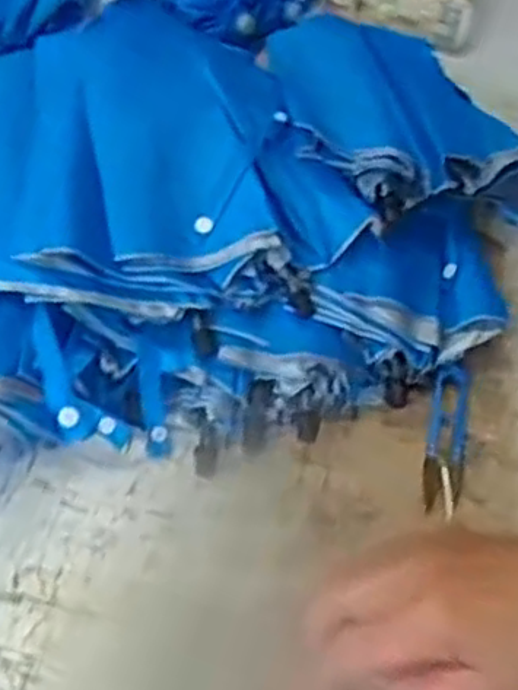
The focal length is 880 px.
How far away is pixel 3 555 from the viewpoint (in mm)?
538

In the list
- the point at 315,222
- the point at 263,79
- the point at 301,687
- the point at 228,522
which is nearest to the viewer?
the point at 301,687

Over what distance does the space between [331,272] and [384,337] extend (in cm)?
6.0

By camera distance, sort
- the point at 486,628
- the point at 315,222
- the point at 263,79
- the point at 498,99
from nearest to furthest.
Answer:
the point at 486,628
the point at 315,222
the point at 263,79
the point at 498,99

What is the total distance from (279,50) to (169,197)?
24.9cm

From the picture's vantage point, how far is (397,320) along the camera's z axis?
24.23 inches

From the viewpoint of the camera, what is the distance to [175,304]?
589mm

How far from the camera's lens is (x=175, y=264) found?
594mm

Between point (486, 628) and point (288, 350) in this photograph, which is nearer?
point (486, 628)

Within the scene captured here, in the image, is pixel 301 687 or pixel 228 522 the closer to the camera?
pixel 301 687

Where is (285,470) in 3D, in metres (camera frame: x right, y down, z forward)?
(0.017, 0.081, 0.578)

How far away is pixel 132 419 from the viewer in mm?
585

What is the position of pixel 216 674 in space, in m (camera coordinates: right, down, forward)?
(-0.024, 0.186, 0.507)

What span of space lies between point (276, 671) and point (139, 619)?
3.36 inches

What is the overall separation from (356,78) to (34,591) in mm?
471

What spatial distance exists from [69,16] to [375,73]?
1.013ft

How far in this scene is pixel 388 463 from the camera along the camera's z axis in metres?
0.593

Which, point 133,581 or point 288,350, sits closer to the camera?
point 133,581

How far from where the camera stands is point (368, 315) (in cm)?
61.2

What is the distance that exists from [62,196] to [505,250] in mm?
360

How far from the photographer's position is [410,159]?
62.0 cm

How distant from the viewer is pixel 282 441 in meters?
0.588

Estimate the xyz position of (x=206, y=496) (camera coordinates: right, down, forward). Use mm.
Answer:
(-34, 97, 568)
